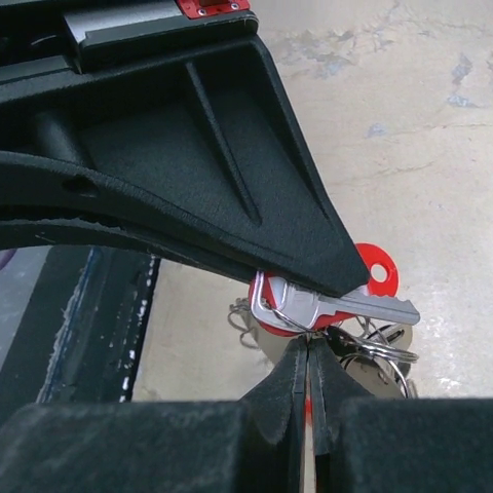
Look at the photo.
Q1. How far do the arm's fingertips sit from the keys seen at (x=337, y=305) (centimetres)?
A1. 2.2 cm.

